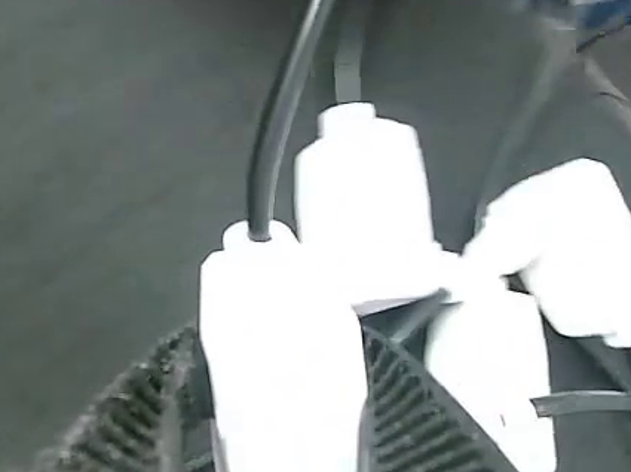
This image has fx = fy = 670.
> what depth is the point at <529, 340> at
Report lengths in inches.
It's 7.5 in away.
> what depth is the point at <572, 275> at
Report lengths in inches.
It's 8.2 in away.
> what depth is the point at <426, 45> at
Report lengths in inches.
It's 9.8 in away.
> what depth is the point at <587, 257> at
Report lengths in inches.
It's 8.1 in away.
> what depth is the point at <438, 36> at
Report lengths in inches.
It's 9.9 in away.
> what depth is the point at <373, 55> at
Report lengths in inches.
It's 9.3 in away.
